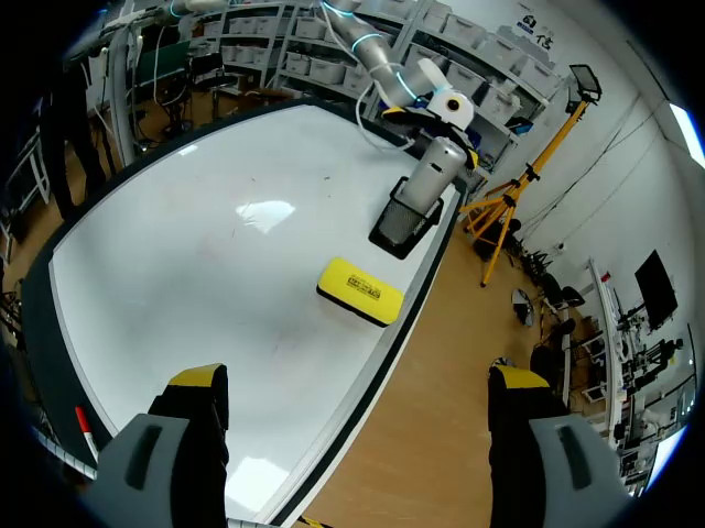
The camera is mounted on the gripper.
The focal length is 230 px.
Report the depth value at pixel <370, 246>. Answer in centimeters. 37.5cm
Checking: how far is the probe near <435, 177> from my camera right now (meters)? 0.280m
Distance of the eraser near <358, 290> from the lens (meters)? 0.294m
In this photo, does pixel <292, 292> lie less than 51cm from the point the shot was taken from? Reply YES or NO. YES
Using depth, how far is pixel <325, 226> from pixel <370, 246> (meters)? 0.080m
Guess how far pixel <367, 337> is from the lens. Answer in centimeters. 29.2cm
